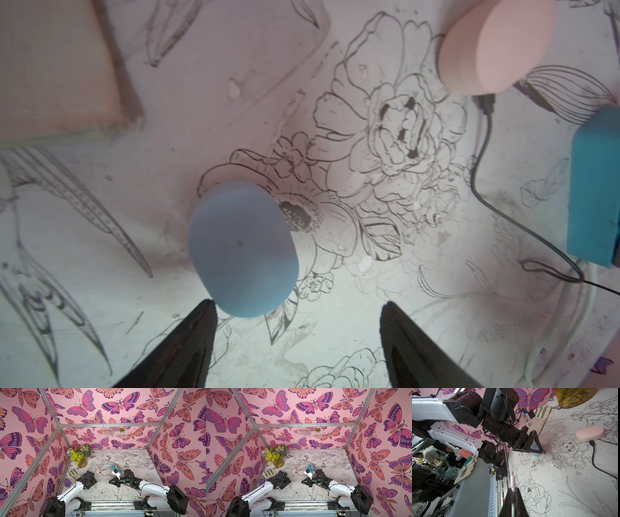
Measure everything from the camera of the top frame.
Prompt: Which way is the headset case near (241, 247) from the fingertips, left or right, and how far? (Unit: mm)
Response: Roughly 23 mm left for the headset case near (241, 247).

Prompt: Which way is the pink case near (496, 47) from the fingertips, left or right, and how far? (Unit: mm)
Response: Roughly 97 mm right for the pink case near (496, 47).

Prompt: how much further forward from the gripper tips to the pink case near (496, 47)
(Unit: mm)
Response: About 63 mm, forward only.

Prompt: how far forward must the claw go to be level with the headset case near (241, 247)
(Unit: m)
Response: 0.006 m along the approach axis.

